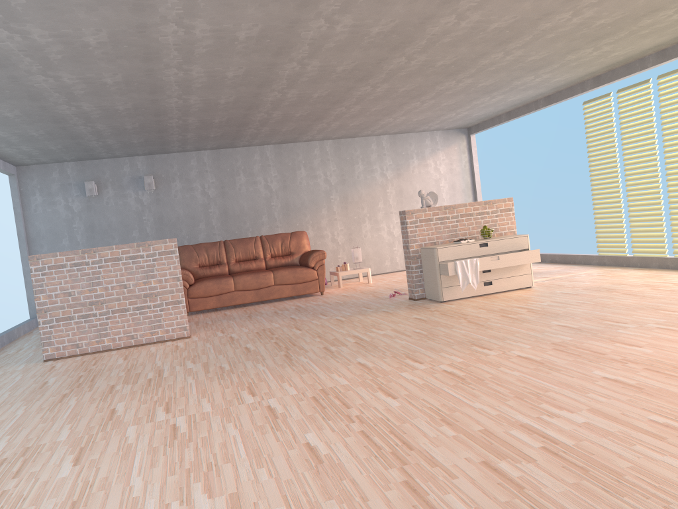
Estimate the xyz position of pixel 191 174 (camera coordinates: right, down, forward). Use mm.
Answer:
(-2438, -1314, 9673)

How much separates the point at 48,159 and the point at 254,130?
10.2ft

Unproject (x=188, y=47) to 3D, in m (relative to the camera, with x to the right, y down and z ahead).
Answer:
(-1.15, -1.58, 4.48)

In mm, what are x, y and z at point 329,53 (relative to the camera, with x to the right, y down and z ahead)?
(-83, -1743, 5092)

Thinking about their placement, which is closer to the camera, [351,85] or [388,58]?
[388,58]

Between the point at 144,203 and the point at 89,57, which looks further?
the point at 144,203

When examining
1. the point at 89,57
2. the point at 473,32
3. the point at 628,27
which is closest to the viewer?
the point at 89,57

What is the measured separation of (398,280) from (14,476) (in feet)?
22.7

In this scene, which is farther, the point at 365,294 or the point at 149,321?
the point at 365,294

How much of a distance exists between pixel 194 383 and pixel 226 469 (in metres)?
1.71

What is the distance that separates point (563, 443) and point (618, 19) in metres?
4.24

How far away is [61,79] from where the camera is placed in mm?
4906

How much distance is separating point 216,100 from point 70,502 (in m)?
4.73

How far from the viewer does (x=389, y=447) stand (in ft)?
8.41

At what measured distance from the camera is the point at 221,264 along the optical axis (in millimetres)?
8778

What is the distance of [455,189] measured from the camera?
10.9 meters

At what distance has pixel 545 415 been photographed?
2.72m

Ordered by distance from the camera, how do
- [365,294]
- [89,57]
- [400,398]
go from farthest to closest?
[365,294]
[89,57]
[400,398]

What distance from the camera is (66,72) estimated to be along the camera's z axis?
4.73 meters

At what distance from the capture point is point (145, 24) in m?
3.92

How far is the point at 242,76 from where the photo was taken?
5.49 metres

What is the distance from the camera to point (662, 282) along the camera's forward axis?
601 centimetres

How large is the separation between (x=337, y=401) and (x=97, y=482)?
1301 millimetres
